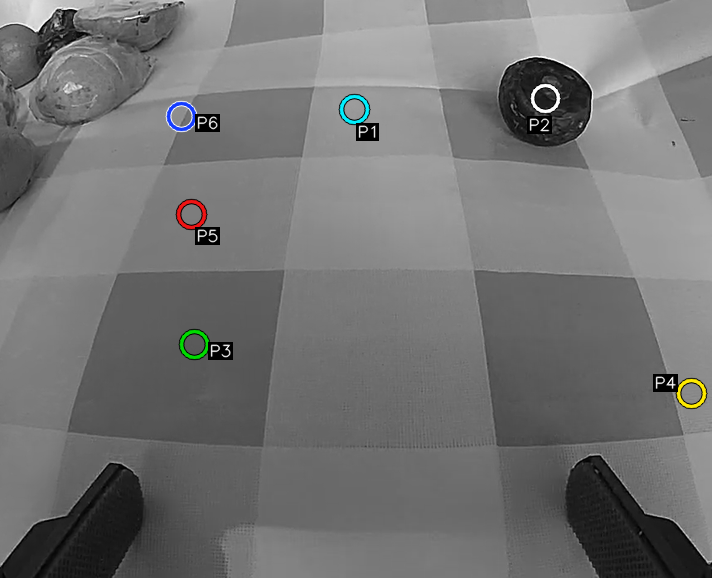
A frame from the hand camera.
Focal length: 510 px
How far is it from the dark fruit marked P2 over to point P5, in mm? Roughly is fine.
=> 142 millimetres.
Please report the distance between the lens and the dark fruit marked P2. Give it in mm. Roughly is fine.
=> 182 millimetres.
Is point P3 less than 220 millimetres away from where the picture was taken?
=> Yes.
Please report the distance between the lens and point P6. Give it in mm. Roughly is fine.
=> 213 millimetres.
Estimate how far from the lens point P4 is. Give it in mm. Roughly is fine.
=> 124 millimetres.
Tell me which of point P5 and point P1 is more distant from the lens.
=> Point P1.
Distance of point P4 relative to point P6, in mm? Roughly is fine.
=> 226 millimetres.
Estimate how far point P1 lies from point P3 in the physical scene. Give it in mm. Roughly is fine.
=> 125 millimetres.
